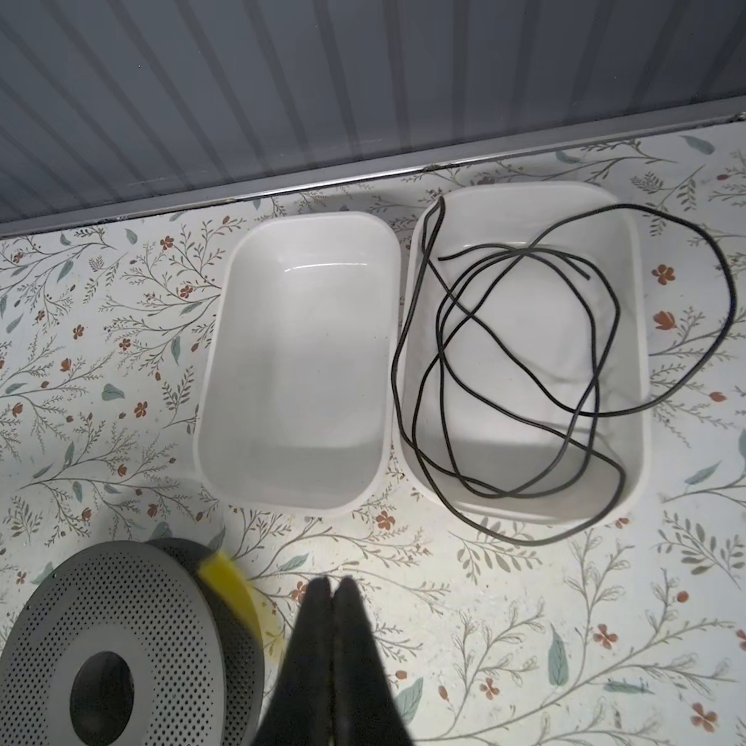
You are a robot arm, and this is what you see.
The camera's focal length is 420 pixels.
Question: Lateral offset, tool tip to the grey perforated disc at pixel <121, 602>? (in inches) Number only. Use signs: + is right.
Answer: -6.3

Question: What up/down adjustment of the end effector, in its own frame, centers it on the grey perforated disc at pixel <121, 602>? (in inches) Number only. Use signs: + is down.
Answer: 8.2

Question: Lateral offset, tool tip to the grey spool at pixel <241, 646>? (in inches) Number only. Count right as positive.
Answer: -2.7

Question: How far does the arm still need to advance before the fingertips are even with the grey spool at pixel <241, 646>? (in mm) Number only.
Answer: 134

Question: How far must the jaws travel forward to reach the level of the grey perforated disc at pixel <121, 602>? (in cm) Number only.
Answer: 14.9

